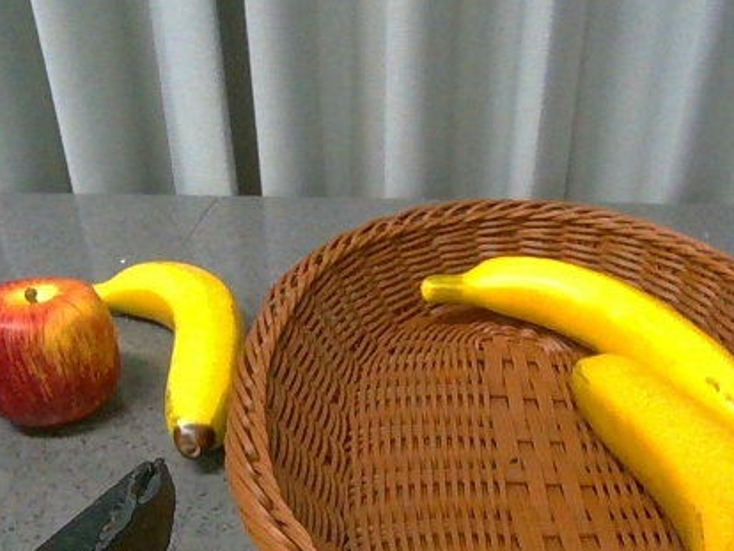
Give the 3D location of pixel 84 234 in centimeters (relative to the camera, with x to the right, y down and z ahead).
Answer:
(-22.7, -3.2, 57.3)

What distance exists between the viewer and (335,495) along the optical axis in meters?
0.289

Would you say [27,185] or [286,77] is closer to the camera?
[286,77]

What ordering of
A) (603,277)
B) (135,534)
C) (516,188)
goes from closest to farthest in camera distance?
1. (135,534)
2. (603,277)
3. (516,188)

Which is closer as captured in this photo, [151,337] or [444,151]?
[151,337]

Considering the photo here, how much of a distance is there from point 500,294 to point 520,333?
27 millimetres

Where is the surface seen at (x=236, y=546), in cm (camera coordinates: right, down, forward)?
(-5.4, 11.2, 28.6)

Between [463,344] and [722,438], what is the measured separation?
0.513 ft

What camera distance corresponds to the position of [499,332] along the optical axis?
1.326 feet

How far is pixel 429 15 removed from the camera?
23.41 inches

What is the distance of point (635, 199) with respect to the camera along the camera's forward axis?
0.663 m

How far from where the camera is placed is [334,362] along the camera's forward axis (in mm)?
359

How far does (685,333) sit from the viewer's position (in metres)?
0.331

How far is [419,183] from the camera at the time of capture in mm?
658

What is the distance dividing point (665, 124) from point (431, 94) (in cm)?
21.1

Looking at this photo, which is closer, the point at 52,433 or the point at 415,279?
the point at 52,433

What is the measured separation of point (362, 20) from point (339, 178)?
0.143m

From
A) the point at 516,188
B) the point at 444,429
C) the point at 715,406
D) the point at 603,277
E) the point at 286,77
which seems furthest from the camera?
the point at 516,188

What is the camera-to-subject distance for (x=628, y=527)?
27.6 centimetres

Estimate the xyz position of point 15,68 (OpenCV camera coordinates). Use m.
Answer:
(-0.311, -0.183, 0.639)

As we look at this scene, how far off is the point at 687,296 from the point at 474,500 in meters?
0.180

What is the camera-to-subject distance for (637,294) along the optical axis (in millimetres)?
367

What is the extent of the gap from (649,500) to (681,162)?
0.436 m
